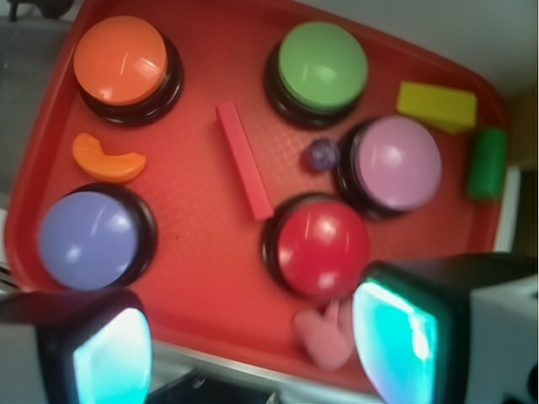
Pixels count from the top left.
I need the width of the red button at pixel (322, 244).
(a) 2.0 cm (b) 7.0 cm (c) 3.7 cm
b
